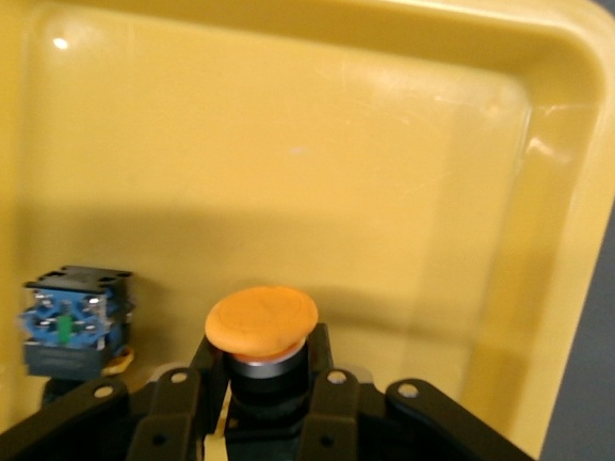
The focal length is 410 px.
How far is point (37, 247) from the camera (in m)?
0.191
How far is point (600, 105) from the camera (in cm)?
14.5
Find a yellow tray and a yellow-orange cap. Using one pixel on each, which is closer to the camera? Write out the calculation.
Yellow tray: pixel (386, 140), depth ≈ 17.7 cm
Yellow-orange cap: pixel (258, 321), depth ≈ 14.0 cm
Comparison: 14.0 < 17.7
Answer: yellow-orange cap
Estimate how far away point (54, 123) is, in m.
0.181
